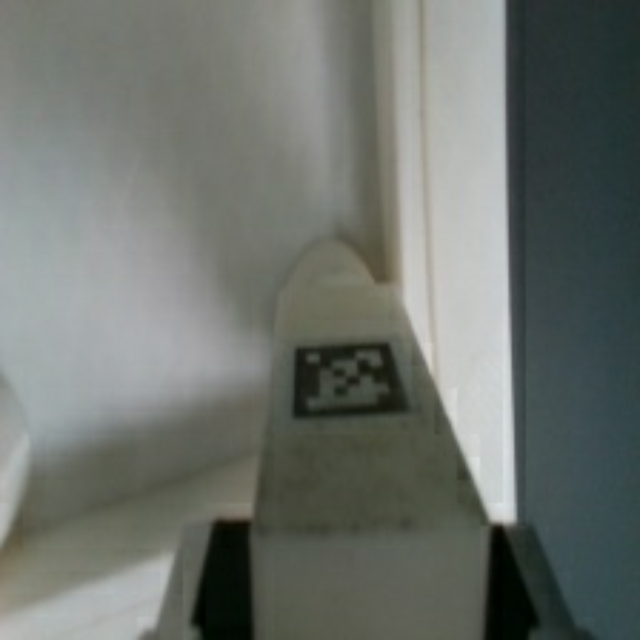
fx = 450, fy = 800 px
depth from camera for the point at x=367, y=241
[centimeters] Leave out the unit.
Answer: 14.0
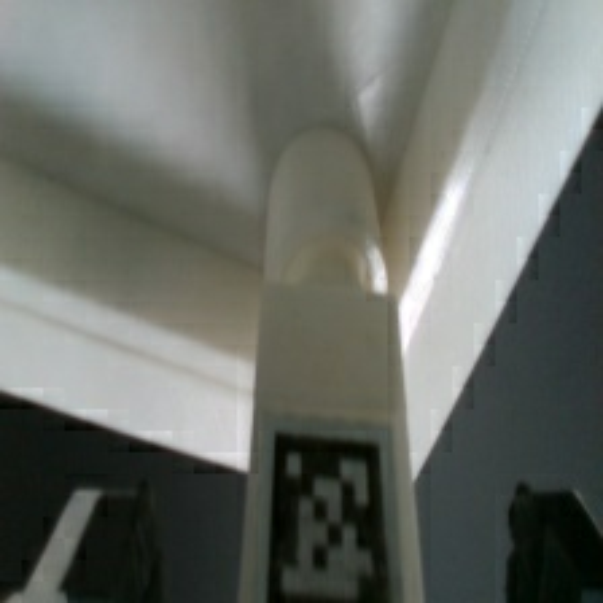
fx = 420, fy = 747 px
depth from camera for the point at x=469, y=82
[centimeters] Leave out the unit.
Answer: 9.5
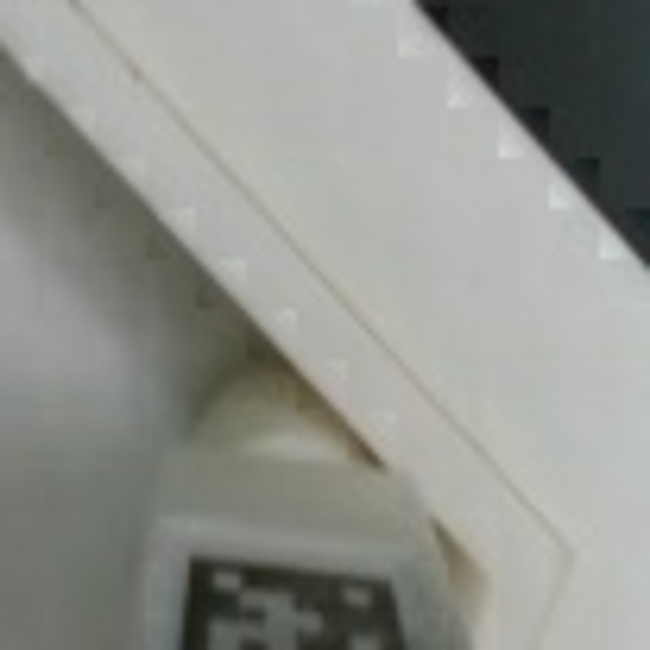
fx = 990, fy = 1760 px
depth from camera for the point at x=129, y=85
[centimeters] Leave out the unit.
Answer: 11.4
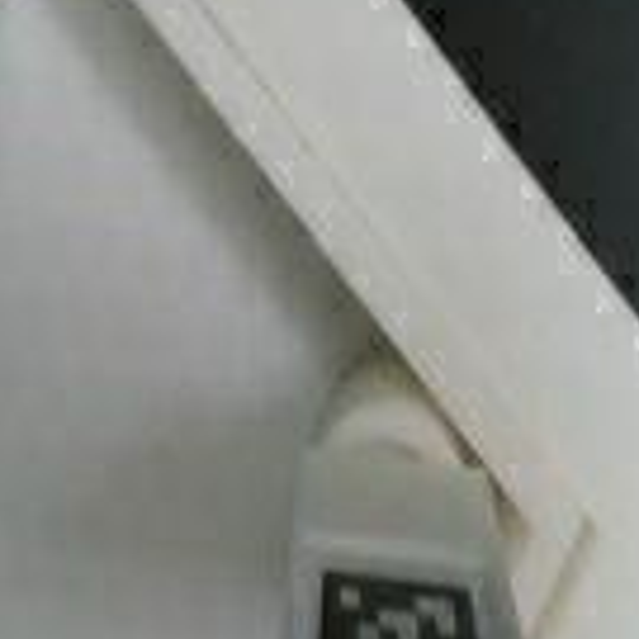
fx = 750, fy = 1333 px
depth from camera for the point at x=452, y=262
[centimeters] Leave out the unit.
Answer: 12.5
